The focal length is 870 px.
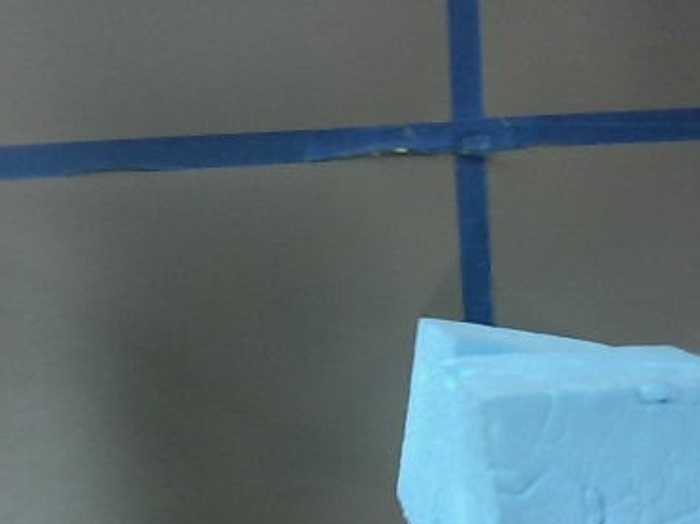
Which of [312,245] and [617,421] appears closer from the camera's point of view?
[617,421]

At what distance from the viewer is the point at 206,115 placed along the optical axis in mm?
273

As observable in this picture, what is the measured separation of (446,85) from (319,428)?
0.377 feet

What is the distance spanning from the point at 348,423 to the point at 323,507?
0.029 meters

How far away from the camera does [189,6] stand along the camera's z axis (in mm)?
272

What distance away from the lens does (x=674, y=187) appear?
278mm

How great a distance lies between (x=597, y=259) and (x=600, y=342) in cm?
2.7

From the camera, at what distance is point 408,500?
27.2 cm

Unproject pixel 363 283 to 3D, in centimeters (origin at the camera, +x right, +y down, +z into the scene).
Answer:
(0.4, 0.7, 27.6)

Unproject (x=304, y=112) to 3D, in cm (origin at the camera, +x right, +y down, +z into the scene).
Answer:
(-1.4, -4.6, 27.4)

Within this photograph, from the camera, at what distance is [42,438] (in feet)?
0.901

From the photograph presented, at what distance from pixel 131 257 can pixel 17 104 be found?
5.6cm

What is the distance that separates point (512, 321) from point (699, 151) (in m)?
0.080

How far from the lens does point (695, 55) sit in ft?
0.908

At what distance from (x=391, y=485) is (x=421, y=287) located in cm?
6.5

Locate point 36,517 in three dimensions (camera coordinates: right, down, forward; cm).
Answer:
(-9.9, 8.1, 27.6)

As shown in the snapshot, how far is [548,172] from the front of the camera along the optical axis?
277 millimetres

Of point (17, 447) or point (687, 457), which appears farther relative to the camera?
point (17, 447)

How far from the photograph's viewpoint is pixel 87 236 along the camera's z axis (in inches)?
10.76

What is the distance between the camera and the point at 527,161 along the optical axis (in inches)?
10.89

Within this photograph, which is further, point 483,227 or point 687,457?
point 483,227
